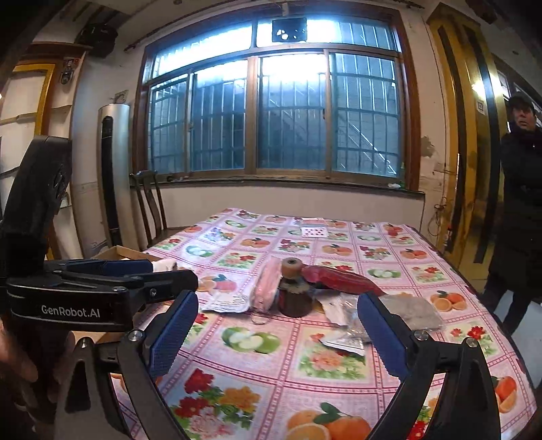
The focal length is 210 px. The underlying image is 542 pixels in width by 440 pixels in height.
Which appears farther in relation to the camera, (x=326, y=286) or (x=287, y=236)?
(x=287, y=236)

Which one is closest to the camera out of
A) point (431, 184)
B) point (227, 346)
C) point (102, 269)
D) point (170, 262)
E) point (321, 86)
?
point (102, 269)

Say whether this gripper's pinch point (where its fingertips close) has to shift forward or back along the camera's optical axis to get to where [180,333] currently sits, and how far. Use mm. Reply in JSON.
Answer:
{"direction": "back", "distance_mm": 47}

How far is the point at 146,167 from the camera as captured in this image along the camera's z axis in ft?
6.243

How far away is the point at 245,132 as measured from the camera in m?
1.585

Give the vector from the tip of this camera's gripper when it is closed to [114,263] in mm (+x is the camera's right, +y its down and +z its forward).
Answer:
(-152, -8, 21)

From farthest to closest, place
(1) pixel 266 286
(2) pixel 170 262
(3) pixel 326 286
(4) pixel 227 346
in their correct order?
(2) pixel 170 262
(3) pixel 326 286
(1) pixel 266 286
(4) pixel 227 346

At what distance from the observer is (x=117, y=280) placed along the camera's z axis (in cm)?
8.0

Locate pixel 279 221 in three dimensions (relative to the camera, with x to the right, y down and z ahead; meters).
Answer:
(0.013, -0.048, 0.843)

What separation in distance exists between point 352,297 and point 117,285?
0.349 m

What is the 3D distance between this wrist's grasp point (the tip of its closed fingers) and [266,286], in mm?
180

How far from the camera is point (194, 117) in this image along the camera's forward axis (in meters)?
1.708

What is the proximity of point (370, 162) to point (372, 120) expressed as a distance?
1.226ft

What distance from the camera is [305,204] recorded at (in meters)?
1.521

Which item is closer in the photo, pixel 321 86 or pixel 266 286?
pixel 266 286

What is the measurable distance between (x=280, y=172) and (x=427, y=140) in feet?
4.023

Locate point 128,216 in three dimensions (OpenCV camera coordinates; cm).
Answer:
(-147.0, -16.5, 169.0)

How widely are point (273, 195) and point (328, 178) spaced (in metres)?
0.440

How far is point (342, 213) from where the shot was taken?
1475 mm

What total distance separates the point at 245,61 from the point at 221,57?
9.45 inches

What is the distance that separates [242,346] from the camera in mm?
256

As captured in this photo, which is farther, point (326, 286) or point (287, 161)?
point (287, 161)

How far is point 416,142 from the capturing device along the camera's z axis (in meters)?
1.177

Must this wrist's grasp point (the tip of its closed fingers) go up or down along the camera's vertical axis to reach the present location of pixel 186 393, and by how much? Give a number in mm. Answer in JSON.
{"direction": "down", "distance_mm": 146}

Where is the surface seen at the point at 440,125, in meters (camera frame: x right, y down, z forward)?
(1.247, -0.821, 1.056)

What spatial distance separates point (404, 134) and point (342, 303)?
1551 millimetres

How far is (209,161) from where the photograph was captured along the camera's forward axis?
184.3 cm
